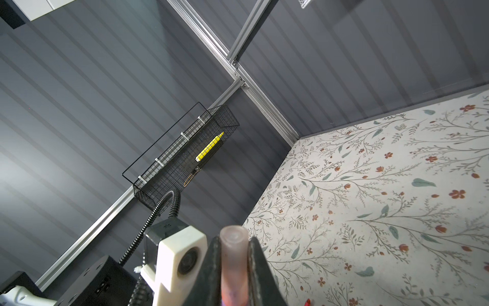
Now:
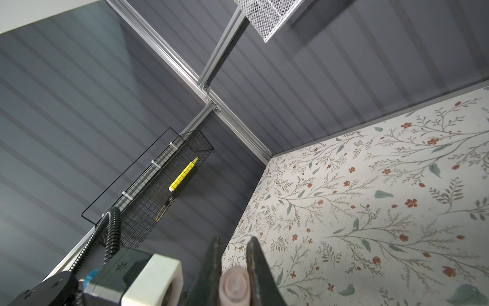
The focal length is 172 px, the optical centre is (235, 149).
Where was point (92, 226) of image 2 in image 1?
[131, 185]
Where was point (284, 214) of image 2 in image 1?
[306, 194]
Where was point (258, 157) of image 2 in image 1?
[284, 138]
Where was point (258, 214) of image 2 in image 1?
[279, 192]
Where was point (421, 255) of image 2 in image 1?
[459, 248]
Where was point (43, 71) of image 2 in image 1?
[90, 43]
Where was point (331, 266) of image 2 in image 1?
[351, 248]
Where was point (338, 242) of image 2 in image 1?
[361, 226]
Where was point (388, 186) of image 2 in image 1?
[430, 174]
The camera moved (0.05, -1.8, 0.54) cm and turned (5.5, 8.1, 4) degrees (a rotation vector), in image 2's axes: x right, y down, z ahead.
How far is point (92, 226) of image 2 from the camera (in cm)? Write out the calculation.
Match in image 1: (131, 185)
Lens distortion: small
Corrected for the turn = (131, 185) rotated by (-5.5, -8.1, -4) degrees = (94, 217)
Disparity in y = 217 - 226 = -9 px, too small to triangulate
Depth by eye: about 50.2 cm
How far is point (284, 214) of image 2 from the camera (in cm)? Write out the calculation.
Match in image 1: (306, 194)
Lens distortion: small
Corrected for the turn = (306, 194) rotated by (-5.5, -8.1, -4) degrees = (284, 205)
Disparity in y = 205 - 214 = -9 px, too small to triangulate
Depth by eye: about 50.8 cm
